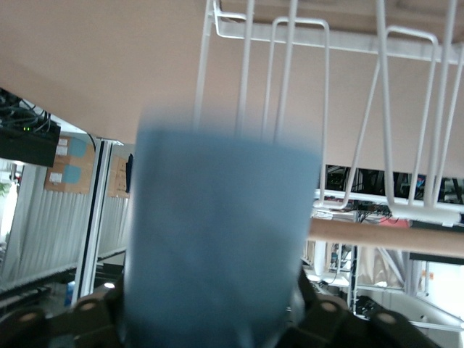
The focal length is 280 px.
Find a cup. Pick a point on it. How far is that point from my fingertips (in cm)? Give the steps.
Where the fingertips would meet: pixel (216, 283), depth ≈ 16.4 cm
Cup: pixel (218, 239), depth ≈ 9.1 cm
Ahead = object depth − fingertip depth = 9.1 − 16.4 = -7.3 cm
Right of the fingertips ≈ 0.5 cm
Down from the fingertips ≈ -4.2 cm
Distance = √(ahead² + right² + down²) = √((-7.3)² + 0.5² + (-4.2)²) = 8.4 cm
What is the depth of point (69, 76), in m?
0.412
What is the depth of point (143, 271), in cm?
9.5
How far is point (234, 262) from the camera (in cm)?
9.3
